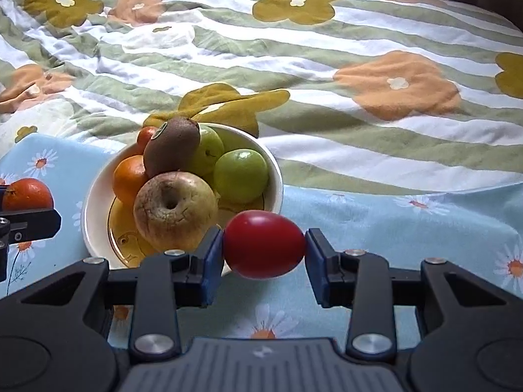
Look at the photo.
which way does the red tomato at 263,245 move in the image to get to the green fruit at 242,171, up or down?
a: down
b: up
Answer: b
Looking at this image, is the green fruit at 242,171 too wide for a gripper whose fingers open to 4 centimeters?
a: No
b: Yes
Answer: b
